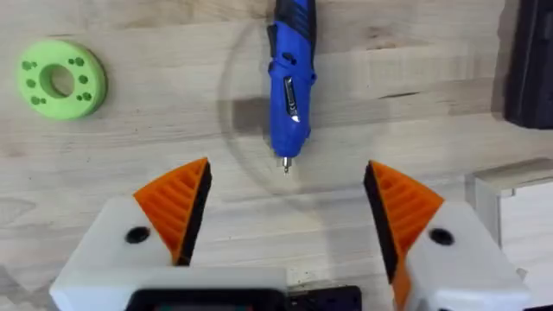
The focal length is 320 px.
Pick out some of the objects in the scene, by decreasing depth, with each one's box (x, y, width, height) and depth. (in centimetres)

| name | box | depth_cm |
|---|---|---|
| white box | [467, 158, 86, 149] | 39.2 |
| black plastic case | [505, 0, 48, 129] | 36.4 |
| green plastic ring | [18, 41, 88, 78] | 35.1 |
| blue electric screwdriver | [267, 0, 50, 174] | 33.8 |

